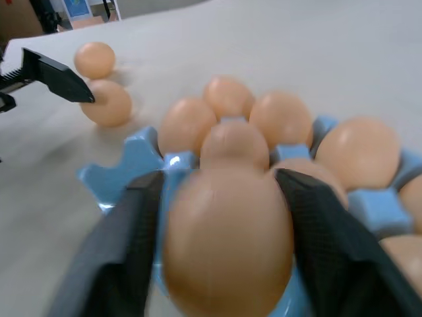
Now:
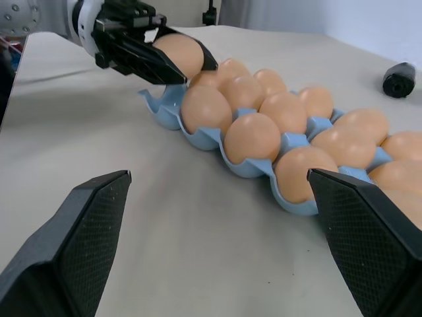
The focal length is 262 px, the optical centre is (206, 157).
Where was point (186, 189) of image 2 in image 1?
out of view
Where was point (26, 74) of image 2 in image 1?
out of view
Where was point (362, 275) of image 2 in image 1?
on the gripper
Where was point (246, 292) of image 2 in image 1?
out of view
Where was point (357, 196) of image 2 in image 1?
on the gripper
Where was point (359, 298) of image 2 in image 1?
on the gripper
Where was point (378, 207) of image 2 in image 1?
on the gripper
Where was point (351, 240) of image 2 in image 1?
on the gripper
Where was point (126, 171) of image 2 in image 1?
on the gripper
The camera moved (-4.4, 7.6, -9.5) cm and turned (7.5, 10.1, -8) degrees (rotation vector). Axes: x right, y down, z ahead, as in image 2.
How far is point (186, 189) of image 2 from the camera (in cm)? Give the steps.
In image 1: out of view, so can't triangulate
Estimated depth ≈ 19.7 cm
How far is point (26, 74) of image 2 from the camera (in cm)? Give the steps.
In image 1: out of view, so can't triangulate
Estimated depth ≈ 31.7 cm
